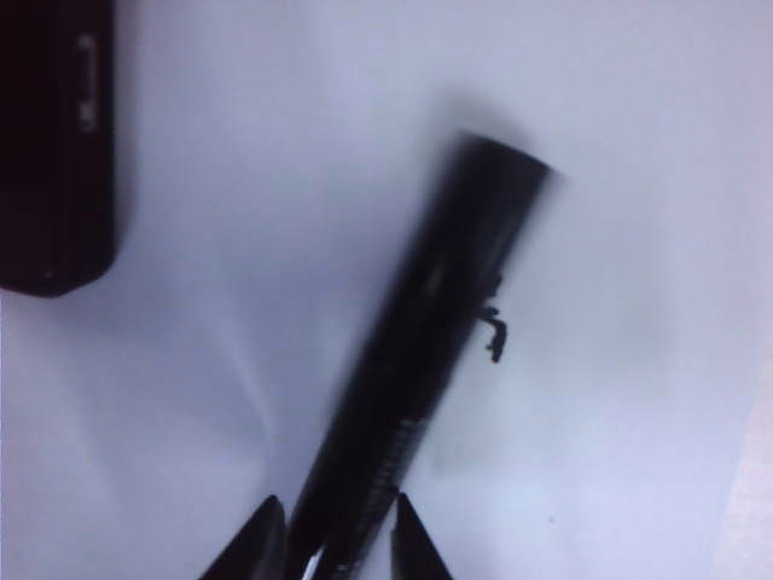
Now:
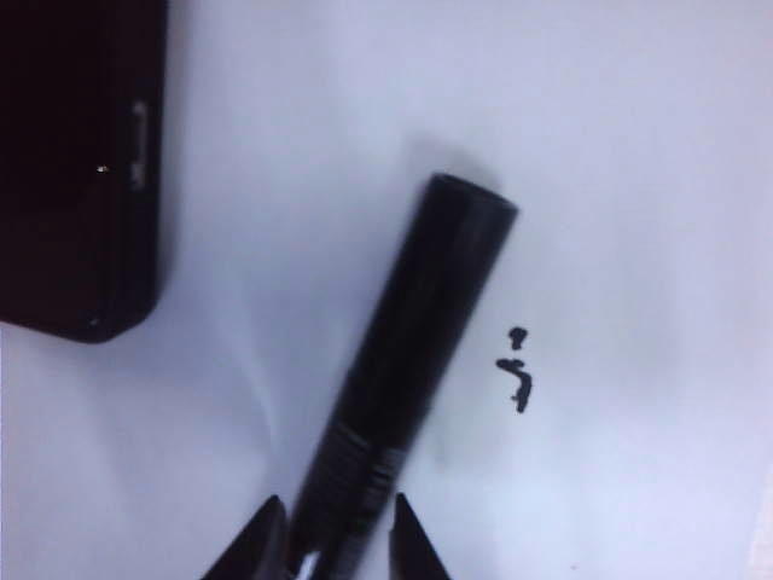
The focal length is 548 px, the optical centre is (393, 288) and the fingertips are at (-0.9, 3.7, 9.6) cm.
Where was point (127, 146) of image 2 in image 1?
[75, 83]
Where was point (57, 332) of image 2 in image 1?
[9, 286]
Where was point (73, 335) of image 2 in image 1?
[24, 288]
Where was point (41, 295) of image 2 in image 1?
out of view
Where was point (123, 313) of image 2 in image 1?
[78, 265]
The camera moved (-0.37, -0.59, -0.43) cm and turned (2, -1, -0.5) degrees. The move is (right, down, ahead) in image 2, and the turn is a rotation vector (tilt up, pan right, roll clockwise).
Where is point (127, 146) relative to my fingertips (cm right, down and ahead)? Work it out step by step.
Same point in image 1: (75, 83)
Lens distortion: small
With the camera's turn undone = (75, 83) rotated by (-2, 1, 0.5) degrees = (93, 104)
Disparity in y = 104 - 146 = -42 px
Pixels from centre = 104 - 288 = -184 px
Depth = (focal length * move down - pixels from centre * move ahead) / disparity = (548 * (-0.59) - (-184) * (-0.43)) / (-42) = (-323.32 - 79.12) / (-42) = -402.44 / (-42) = 9.6 cm
Right of the camera = (x - centre x) * depth / focal length = (127 - 393) * 9.6 / 548 = -4.7 cm
Down from the camera = (y - centre y) * depth / focal length = (146 - 288) * 9.6 / 548 = -2.5 cm
Offset = (right, down, depth) - fingertips = (-4.7, -2.5, 9.6) - (-0.9, 3.7, 9.6) = (-3.8, -6.2, 0.0) cm
Between the fingers? no
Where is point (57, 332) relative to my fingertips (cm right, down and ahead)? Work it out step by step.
Same point in image 1: (9, 286)
Lens distortion: small
With the camera's turn undone = (9, 286) rotated by (-2, 1, 0.5) degrees = (23, 302)
Disparity in x = 23 - 57 = -34 px
Pixels from centre = 23 - 393 = -370 px
Depth = (focal length * move right - pixels from centre * move ahead) / disparity = (548 * (-0.37) - (-370) * (-0.43)) / (-34) = (-202.76 - 159.1) / (-34) = -361.86 / (-34) = 10.6 cm
Right of the camera = (x - centre x) * depth / focal length = (57 - 393) * 10.6 / 548 = -6.5 cm
Down from the camera = (y - centre y) * depth / focal length = (332 - 288) * 10.6 / 548 = 0.9 cm
Offset = (right, down, depth) - fingertips = (-6.5, 0.9, 10.6) - (-0.9, 3.7, 9.6) = (-5.6, -2.8, 1.0) cm
Between the fingers? no
